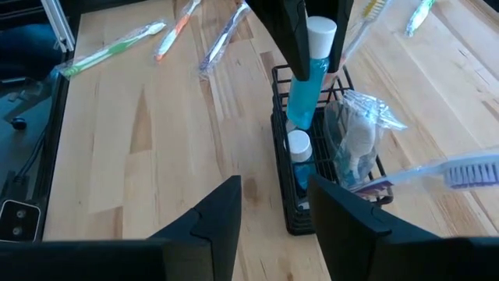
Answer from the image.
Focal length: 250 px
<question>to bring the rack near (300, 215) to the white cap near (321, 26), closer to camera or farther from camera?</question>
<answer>Closer.</answer>
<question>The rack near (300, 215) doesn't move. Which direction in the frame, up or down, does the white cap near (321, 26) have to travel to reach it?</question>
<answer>Down.</answer>
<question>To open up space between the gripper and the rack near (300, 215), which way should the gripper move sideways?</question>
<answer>Left.</answer>
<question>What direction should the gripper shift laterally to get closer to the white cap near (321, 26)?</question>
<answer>Right.</answer>
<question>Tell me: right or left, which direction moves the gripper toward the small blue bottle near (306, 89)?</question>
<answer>Right.</answer>
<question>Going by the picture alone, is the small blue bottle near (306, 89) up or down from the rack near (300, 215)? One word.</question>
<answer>Up.</answer>
